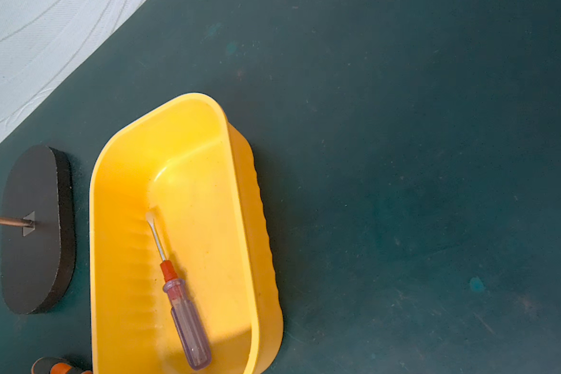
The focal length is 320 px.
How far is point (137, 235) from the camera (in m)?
0.350
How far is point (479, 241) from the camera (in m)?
0.243
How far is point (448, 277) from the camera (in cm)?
24.6
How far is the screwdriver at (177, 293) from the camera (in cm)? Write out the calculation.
Physical size: about 17.0 cm
Endpoints: (149, 211), (203, 367)
Size in pixels = sqrt((203 - 149)^2 + (367 - 211)^2) = 165 px
Distance from the camera = focal length * physical size / size in pixels = 320 * 17.0 / 165 = 33.0 cm
